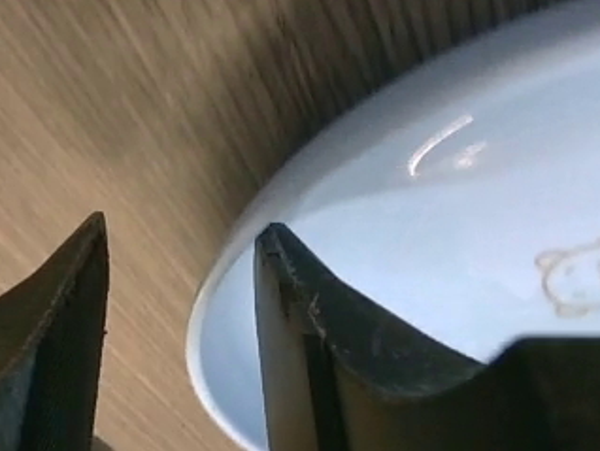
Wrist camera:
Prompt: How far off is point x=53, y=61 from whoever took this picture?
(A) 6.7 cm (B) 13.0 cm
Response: B

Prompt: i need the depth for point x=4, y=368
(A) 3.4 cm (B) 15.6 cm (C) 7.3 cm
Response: C

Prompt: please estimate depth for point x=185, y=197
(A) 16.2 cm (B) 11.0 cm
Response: A

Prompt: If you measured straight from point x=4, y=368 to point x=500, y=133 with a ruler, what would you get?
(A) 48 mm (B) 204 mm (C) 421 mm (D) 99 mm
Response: D

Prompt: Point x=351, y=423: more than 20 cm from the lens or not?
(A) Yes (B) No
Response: B

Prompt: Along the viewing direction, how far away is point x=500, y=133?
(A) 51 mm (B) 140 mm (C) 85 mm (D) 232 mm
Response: B

